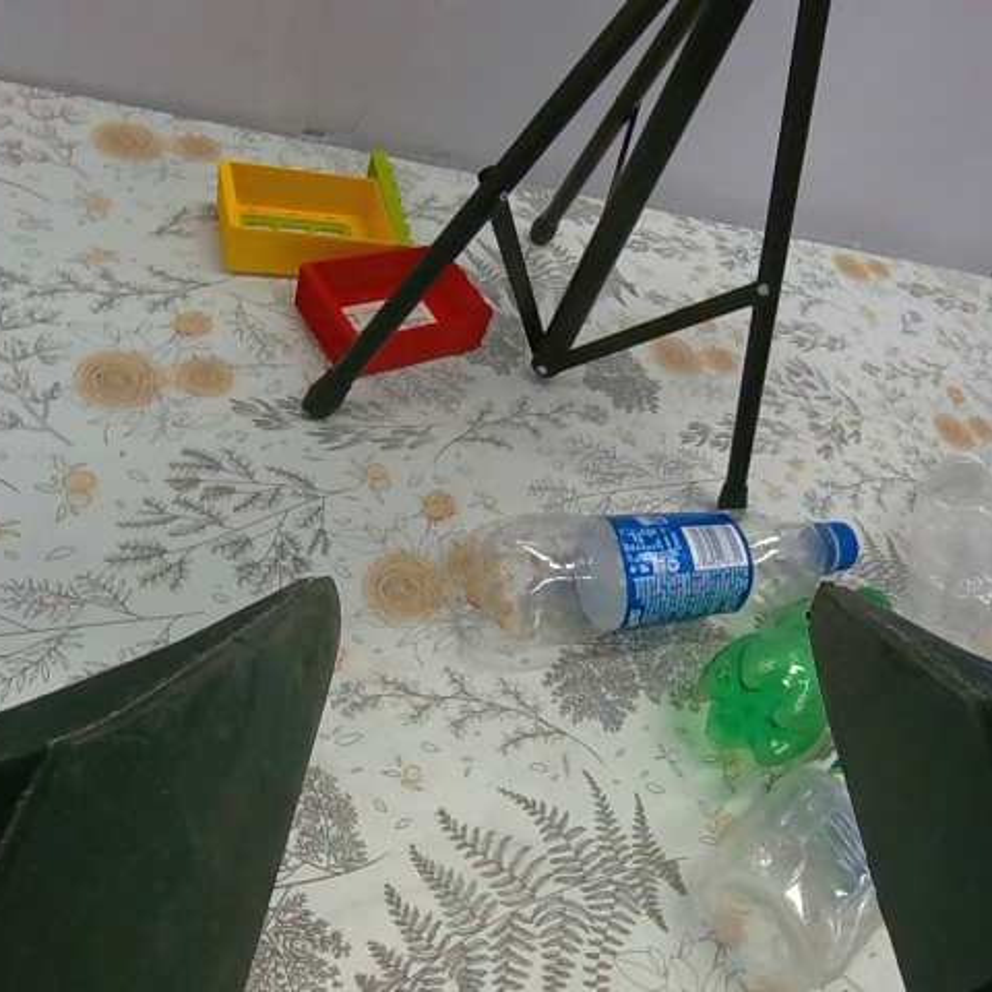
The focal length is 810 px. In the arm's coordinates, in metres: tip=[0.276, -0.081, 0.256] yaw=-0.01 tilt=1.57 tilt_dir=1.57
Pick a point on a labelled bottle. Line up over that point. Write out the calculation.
Labelled bottle: at (561, 579)
Spot straight below the gripper: (356, 903)
Gap right in the picture ≈ 0.068 m
Gap up in the picture ≈ 0.148 m
Picture right, in the arm's axes = (cos(yaw), sin(yaw)) = (cos(-0.01), sin(-0.01)) = (1.000, -0.010)
Picture up, in the arm's axes = (-sin(yaw), cos(yaw)) = (0.010, 1.000)
Move = gap right * picture right + gap up * picture up = 0.068 * (1.000, -0.010) + 0.148 * (0.010, 1.000) = (0.069, 0.147) m
Goal = tip + move = (0.276, -0.081) + (0.069, 0.147) = (0.345, 0.066) m
Distance to move = sqrt(0.069^2 + 0.147^2) = 0.162 m
Lined up before moving (within 0.02 m)? 0.162 >= 0.02, so no
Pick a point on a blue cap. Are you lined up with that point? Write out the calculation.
Blue cap: at (840, 538)
Spot straight below the gripper: (356, 903)
Gap right in the picture ≈ 0.234 m
Gap up in the picture ≈ 0.210 m
Picture right, in the arm's axes = (cos(yaw), sin(yaw)) = (cos(-0.01), sin(-0.01)) = (1.000, -0.010)
Picture up, in the arm's axes = (-sin(yaw), cos(yaw)) = (0.010, 1.000)
Move = gap right * picture right + gap up * picture up = 0.234 * (1.000, -0.010) + 0.210 * (0.010, 1.000) = (0.236, 0.208) m
Goal = tip + move = (0.276, -0.081) + (0.236, 0.208) = (0.512, 0.127) m
Distance to move = sqrt(0.236^2 + 0.208^2) = 0.315 m
Lined up (within 0.02 m)? 0.315 >= 0.02, so no
